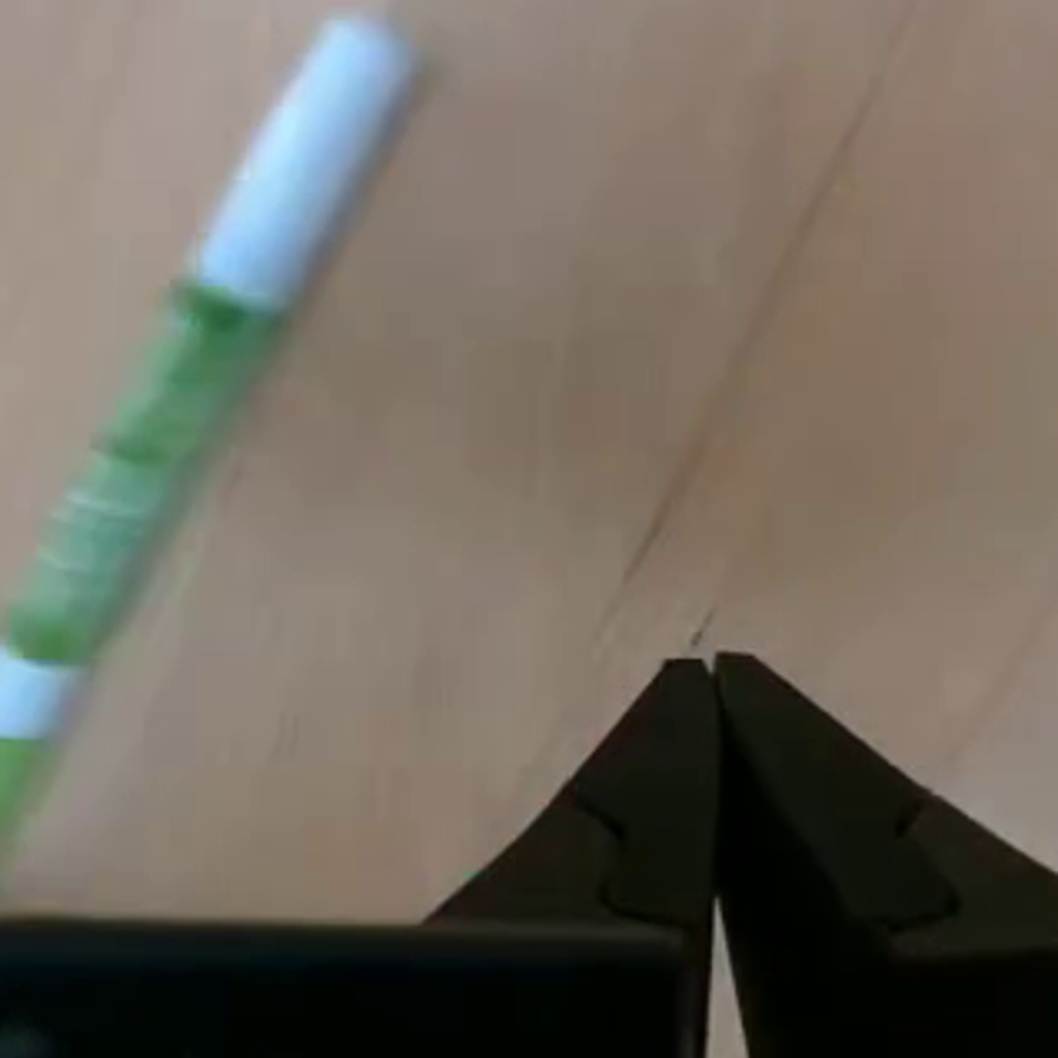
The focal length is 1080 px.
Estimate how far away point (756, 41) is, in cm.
10.4
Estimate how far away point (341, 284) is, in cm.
11.3
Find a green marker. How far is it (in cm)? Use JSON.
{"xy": [121, 487], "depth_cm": 12.1}
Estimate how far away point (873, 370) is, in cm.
11.4
